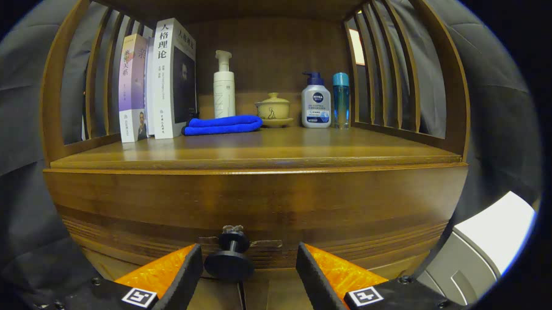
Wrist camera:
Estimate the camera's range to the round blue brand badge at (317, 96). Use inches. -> about 16.1 in
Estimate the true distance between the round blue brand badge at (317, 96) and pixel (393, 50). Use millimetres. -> about 208 mm
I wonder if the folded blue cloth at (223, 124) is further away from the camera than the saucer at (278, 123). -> nope
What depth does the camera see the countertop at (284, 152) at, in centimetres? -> about 18.4 cm
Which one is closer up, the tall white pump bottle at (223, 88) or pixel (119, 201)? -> pixel (119, 201)
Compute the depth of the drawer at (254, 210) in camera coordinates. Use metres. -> about 0.158 m
